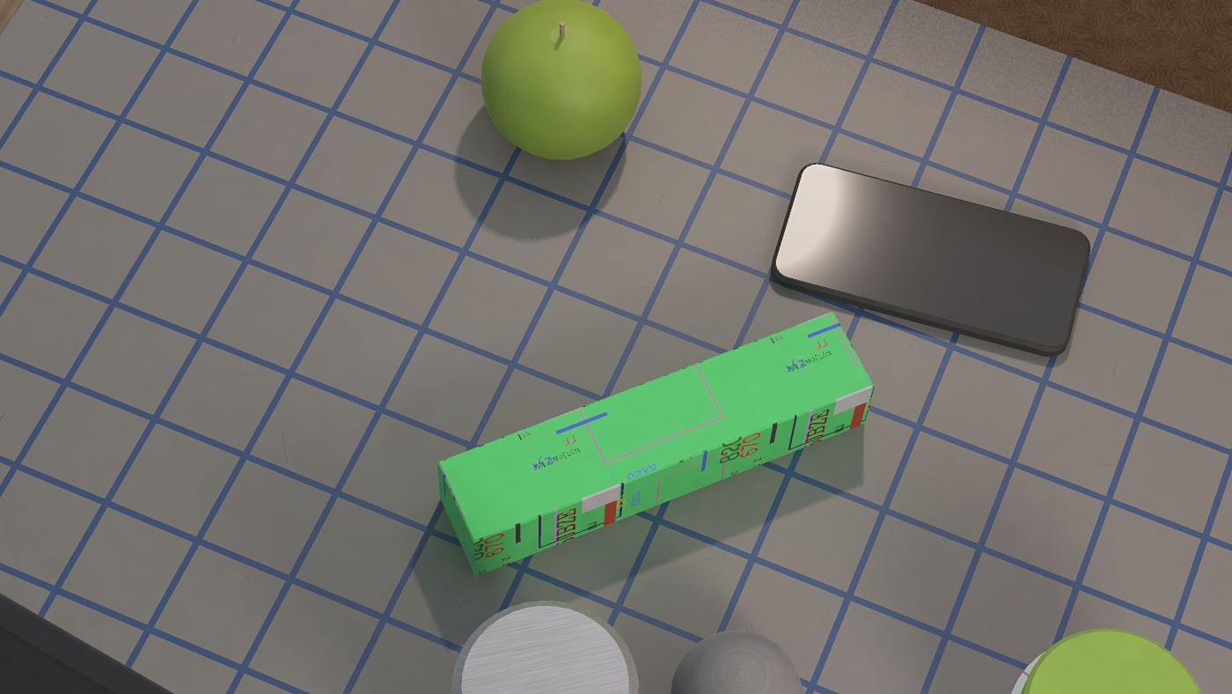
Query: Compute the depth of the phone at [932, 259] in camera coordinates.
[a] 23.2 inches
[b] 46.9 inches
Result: [b] 46.9 inches
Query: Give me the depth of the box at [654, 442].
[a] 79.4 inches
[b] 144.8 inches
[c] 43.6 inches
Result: [c] 43.6 inches
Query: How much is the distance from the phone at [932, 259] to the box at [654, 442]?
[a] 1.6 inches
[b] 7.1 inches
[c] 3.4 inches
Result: [b] 7.1 inches
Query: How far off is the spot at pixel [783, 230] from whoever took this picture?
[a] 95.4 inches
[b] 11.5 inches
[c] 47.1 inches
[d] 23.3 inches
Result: [c] 47.1 inches
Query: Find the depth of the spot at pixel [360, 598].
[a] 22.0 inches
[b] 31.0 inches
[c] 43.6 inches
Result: [c] 43.6 inches
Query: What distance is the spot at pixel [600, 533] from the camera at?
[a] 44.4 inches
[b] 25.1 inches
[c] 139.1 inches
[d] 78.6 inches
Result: [a] 44.4 inches
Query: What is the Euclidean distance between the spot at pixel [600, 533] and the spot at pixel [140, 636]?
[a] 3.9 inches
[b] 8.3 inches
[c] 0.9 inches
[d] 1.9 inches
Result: [b] 8.3 inches
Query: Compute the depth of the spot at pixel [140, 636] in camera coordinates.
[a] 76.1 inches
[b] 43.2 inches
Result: [b] 43.2 inches
